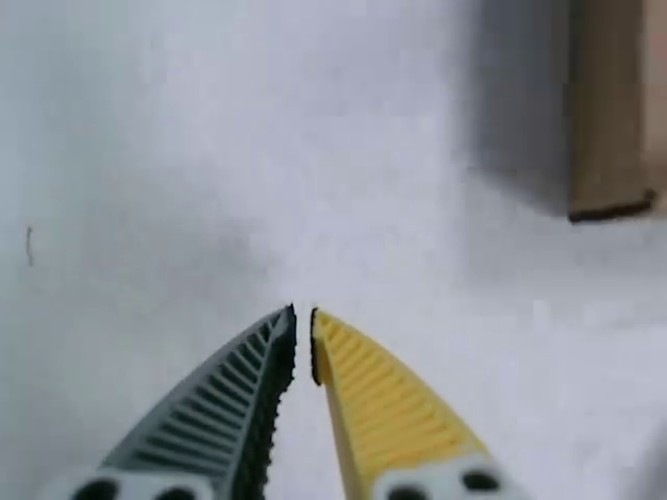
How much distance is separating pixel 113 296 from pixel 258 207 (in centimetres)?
6.6

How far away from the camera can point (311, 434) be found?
17.0 centimetres

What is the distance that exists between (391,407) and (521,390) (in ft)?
0.279

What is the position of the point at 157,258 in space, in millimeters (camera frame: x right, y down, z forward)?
(-67, 3, 176)

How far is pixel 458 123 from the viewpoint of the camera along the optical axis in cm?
16.1

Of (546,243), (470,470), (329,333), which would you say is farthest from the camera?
(546,243)

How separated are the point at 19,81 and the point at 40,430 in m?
0.137

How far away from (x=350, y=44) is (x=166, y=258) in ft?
0.337

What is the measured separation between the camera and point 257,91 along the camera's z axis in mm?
171

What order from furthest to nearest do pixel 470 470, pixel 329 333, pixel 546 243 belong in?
pixel 546 243 > pixel 329 333 > pixel 470 470

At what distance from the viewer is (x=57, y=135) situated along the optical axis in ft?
0.594

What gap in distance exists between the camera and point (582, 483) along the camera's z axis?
6.20 inches

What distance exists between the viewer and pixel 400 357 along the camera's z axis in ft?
0.544

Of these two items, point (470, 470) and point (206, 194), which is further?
point (206, 194)

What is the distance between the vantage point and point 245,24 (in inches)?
6.75

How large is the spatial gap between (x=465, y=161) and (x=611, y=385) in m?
0.088

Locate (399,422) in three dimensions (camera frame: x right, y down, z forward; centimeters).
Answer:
(1.2, 3.3, 9.0)

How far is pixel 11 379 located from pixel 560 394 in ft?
0.672

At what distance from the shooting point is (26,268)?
0.603 feet

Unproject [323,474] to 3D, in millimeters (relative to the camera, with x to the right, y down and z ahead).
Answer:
(-4, 80, 170)

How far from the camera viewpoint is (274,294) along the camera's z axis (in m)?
0.170

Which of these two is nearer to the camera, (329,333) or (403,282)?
(329,333)

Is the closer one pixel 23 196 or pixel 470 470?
pixel 470 470
